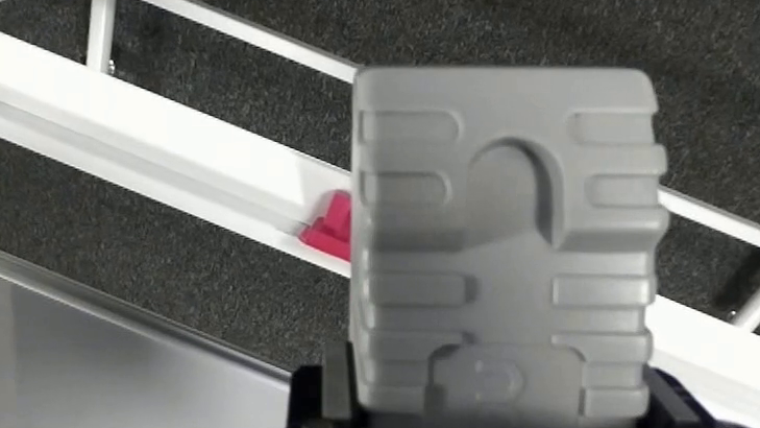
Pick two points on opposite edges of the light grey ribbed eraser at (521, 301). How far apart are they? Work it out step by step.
Real size: about 5.7 cm
Endpoints: (351, 299), (648, 304)
Apparent size = sqrt((648 - 351)^2 + (304 - 299)^2) = 297 px
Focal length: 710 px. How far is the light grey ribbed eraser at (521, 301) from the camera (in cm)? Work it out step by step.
Depth = focal length * real size / apparent size = 710 * 5.7 / 297 = 13.6 cm
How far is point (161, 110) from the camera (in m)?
0.681
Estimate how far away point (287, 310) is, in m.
1.682
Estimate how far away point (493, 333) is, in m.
0.136
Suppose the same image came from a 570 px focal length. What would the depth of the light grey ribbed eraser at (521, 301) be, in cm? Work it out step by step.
Depth = focal length * real size / apparent size = 570 * 5.7 / 297 = 10.9 cm
